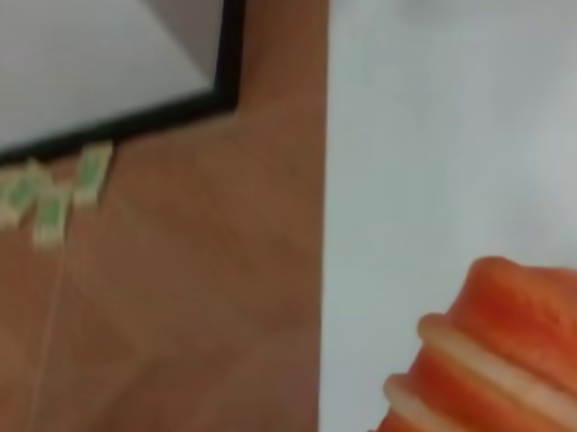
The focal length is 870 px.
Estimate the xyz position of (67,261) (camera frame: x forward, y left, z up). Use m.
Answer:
(1.481, 0.374, -0.077)

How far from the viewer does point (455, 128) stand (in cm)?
32.2

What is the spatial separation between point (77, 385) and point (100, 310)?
0.396 feet

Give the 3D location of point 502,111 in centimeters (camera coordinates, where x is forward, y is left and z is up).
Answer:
(31.3, -7.7, 3.8)

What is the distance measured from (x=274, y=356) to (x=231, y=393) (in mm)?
80

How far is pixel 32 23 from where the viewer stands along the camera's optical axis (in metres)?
1.296

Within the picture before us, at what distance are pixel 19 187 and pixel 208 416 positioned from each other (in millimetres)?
660

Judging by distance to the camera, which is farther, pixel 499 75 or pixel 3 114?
pixel 3 114

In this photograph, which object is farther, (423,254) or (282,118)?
(282,118)

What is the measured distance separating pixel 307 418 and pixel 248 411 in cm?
9.4

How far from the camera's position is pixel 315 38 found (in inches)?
56.56

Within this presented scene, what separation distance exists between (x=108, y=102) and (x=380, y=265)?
1220mm

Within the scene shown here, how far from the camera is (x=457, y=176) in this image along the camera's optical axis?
0.313 metres

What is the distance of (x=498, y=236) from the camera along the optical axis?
0.294 metres

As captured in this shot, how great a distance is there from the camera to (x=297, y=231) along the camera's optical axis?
4.156 ft

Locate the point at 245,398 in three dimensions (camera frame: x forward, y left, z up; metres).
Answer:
(1.186, 0.058, -0.247)

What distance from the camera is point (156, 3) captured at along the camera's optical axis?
50.60 inches

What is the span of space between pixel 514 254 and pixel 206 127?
3.959 ft

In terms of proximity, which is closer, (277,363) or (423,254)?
(423,254)

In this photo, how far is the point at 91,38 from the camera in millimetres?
1325

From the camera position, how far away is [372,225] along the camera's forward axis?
33.2 cm
